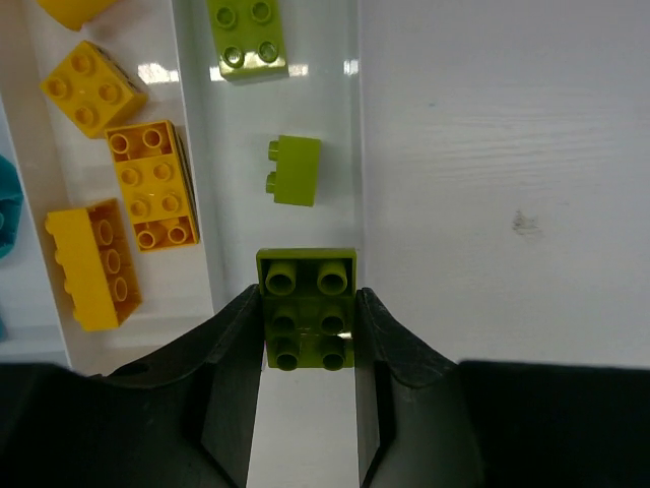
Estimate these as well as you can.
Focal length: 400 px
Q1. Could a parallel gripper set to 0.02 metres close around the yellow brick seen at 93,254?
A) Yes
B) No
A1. B

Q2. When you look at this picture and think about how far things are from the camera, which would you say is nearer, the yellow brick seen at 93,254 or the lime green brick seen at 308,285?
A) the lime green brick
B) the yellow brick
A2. A

